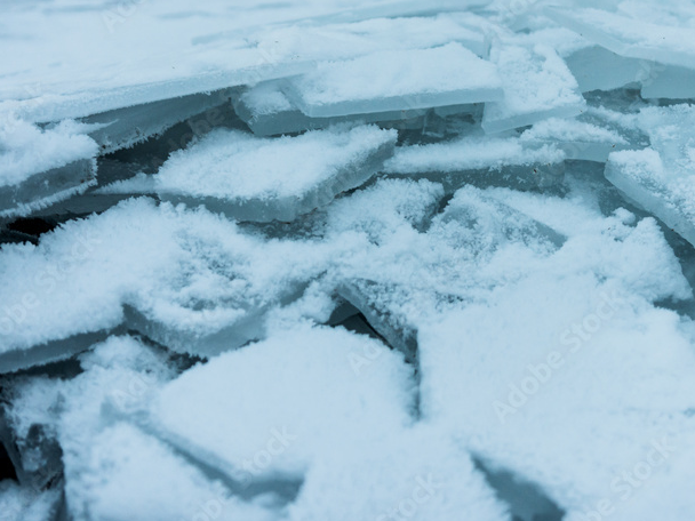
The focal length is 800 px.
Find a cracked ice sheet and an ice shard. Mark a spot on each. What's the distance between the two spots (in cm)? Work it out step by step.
Cracked ice sheet: at (487, 251), depth: about 96.6 cm
Ice shard: at (272, 169), depth: about 98.3 cm
Difference across the image: about 28.0 cm
Depth difference = 98.3 - 96.6 = 1.7 cm
Straight-line distance = sqrt(difference across the image^2 + depth difference^2) = sqrt(28.0^2 + 1.7^2) = 28.1 cm
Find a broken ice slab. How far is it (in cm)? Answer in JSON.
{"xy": [614, 422], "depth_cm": 76.2}
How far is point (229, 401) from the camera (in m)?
0.78
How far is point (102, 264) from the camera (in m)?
0.90
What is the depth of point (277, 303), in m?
0.88
